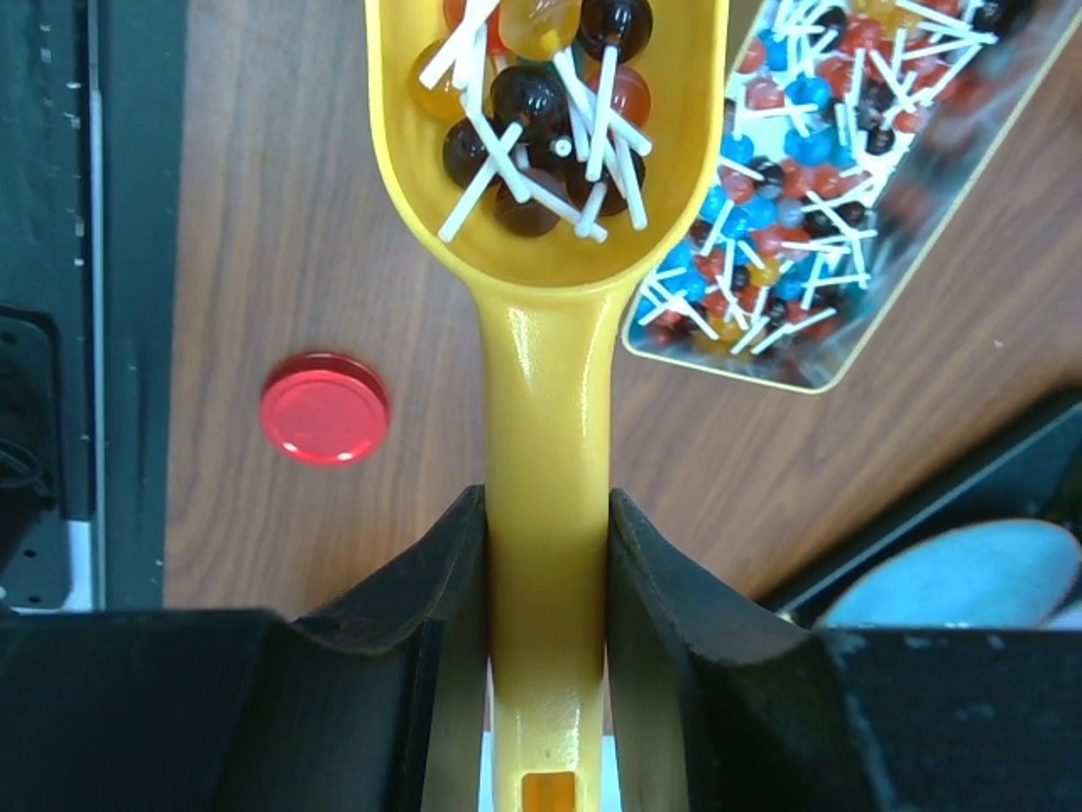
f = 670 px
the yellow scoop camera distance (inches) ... 4.2
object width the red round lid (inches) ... 2.4
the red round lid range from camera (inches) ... 13.0
